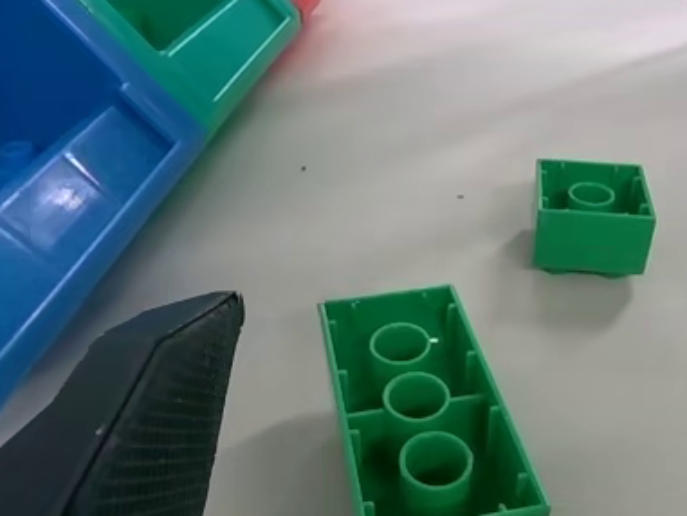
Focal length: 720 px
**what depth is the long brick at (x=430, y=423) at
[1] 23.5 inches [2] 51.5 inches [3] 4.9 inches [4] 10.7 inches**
3

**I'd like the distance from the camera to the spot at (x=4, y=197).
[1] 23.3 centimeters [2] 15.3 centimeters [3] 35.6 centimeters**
2

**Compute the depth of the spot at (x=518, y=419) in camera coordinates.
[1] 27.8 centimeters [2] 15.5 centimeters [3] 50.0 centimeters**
2

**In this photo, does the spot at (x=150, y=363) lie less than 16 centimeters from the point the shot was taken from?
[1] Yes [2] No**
1

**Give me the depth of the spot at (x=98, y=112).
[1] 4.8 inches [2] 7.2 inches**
2

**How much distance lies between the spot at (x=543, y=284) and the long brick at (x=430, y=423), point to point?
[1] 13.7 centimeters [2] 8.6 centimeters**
2

